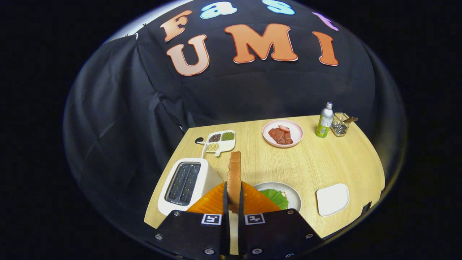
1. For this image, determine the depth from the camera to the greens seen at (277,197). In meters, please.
about 0.281 meters
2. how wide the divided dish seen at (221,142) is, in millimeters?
about 145 millimeters
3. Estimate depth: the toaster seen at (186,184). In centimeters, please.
about 24.5 centimeters
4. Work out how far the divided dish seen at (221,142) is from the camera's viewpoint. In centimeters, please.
about 57.0 centimeters
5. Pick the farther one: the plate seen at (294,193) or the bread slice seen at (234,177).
the plate
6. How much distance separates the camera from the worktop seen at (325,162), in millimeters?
about 358 millimeters
